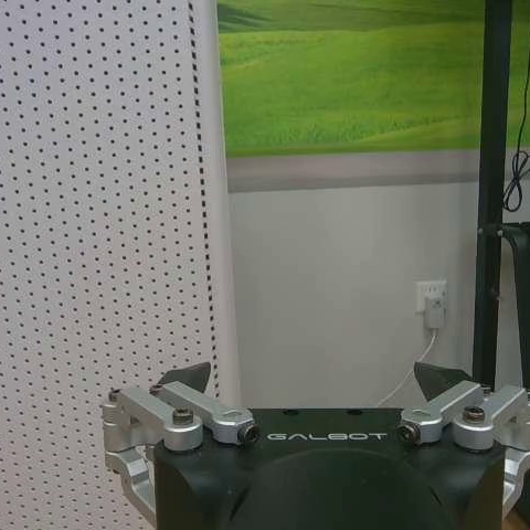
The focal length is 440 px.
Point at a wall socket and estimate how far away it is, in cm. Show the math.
Position in the image: (435, 287)
Opposite edges: (416, 295), (445, 295)
Size in pixels = 445 - 416 = 29 px
True size ~ 7.9 cm
Depth = focal length * true size / size in pixels = 440 * 7.9 / 29 = 119.9 cm
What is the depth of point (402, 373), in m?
1.201
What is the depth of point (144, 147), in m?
0.534
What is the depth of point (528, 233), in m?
0.911
